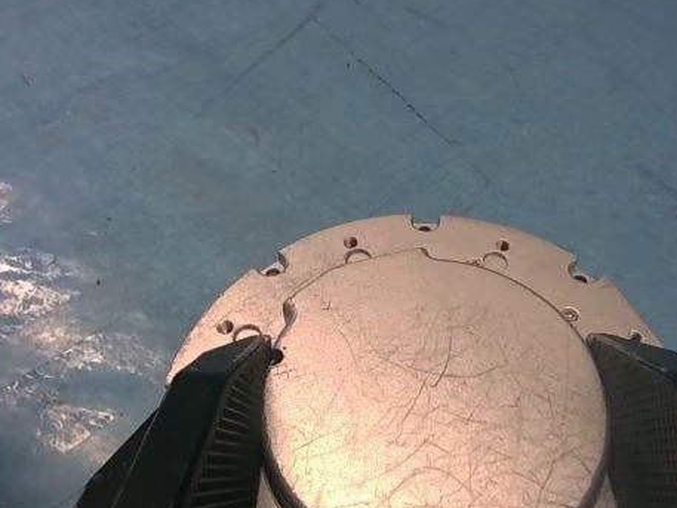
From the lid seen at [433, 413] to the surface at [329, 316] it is 26 mm.
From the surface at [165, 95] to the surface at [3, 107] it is 54 mm.
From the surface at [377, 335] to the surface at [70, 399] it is 84 mm.
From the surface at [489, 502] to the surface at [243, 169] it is 137 mm.
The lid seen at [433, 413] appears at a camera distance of 91 mm.
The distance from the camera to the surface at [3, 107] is 206 mm.
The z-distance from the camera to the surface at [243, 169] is 192 mm.
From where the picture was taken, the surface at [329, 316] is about 105 mm away.
